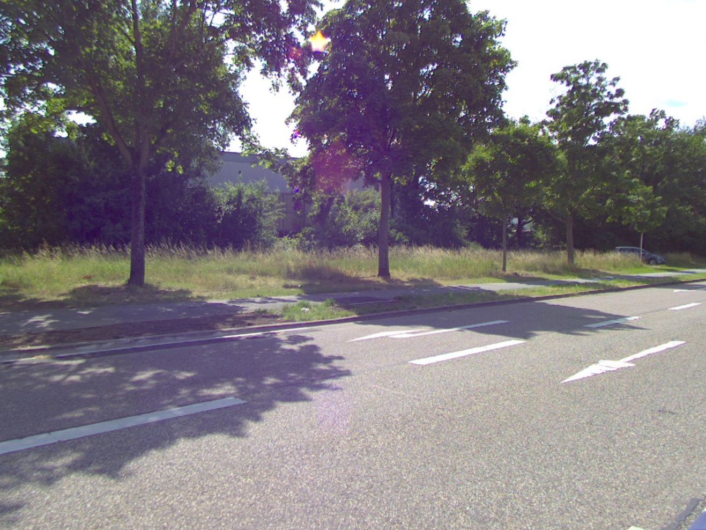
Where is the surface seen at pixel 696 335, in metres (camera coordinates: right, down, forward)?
(6.30, 1.24, 10.65)

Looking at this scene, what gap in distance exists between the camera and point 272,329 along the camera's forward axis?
989 centimetres

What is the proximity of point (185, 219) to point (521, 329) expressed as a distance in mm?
25172

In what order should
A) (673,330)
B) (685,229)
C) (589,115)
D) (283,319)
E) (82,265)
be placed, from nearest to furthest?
(283,319), (673,330), (82,265), (589,115), (685,229)

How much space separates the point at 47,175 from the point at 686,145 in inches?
2313

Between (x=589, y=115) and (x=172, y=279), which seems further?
(x=589, y=115)

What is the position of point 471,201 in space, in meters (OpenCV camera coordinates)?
(11.70, -6.11, 54.74)

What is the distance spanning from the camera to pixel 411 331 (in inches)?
398

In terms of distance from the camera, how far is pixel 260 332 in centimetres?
955

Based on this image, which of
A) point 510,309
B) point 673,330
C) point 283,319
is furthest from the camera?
point 510,309

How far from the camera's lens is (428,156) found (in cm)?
1729

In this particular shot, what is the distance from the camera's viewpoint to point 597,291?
69.4ft

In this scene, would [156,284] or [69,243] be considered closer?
[156,284]

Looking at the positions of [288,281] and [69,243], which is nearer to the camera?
[288,281]

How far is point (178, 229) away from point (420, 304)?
21.8m

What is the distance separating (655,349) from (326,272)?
13.0 metres

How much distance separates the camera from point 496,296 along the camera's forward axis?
16.6 m

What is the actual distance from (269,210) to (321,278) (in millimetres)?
18553

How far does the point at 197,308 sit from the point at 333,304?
129 inches

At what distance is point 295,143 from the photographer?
69.2ft

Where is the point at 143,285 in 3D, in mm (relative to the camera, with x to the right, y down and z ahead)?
(-5718, 557, 14021)

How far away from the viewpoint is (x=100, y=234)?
25642mm

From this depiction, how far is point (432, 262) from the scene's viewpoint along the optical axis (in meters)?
26.3
